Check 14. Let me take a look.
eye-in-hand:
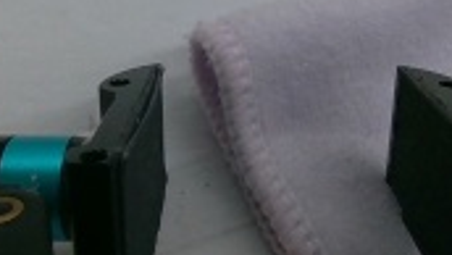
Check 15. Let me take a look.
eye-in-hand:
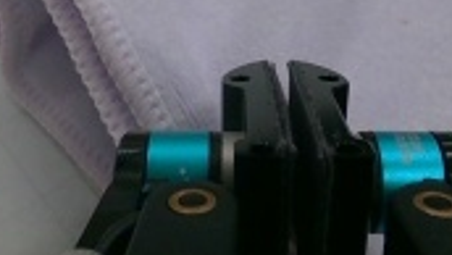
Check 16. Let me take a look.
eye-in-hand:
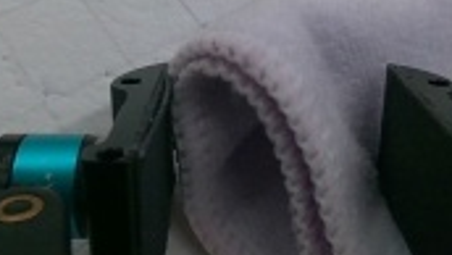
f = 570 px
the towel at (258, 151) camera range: 0.091 m
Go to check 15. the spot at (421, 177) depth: 0.082 m
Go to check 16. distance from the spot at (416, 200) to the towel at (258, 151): 0.025 m
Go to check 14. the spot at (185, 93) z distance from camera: 0.111 m
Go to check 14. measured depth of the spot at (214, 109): 0.102 m
